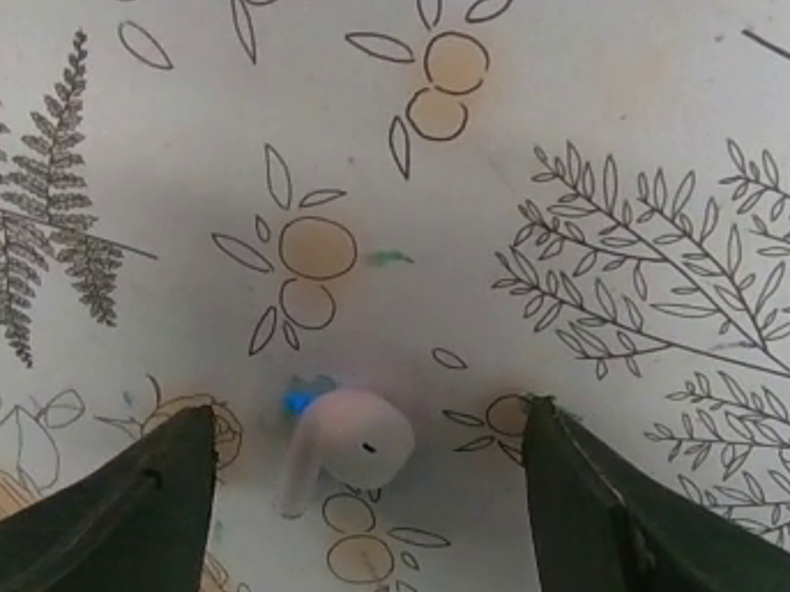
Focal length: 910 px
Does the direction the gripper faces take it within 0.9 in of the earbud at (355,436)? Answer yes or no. yes
